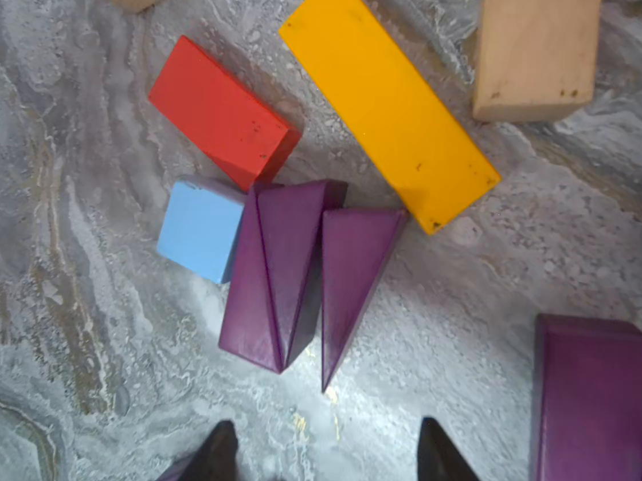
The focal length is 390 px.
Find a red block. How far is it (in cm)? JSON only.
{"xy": [207, 103], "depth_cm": 15.4}
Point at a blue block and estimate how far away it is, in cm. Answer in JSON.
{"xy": [200, 227], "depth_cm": 14.2}
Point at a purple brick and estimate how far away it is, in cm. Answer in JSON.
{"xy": [593, 356], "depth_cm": 12.0}
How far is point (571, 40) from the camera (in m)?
0.10
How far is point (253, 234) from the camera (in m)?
0.14
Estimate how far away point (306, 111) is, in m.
0.16
